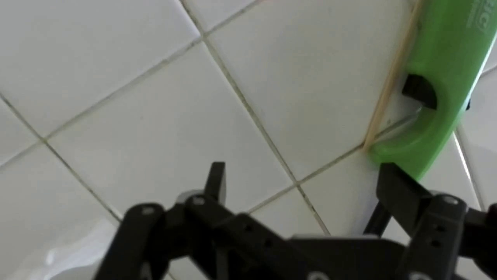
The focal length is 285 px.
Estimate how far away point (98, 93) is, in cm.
16.2
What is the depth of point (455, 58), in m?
0.155
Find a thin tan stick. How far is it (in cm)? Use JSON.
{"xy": [390, 80], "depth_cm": 17.9}
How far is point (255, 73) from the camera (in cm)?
16.8
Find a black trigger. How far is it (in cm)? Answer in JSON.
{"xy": [419, 92], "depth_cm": 17.1}
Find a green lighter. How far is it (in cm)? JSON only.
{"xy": [446, 50], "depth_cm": 15.6}
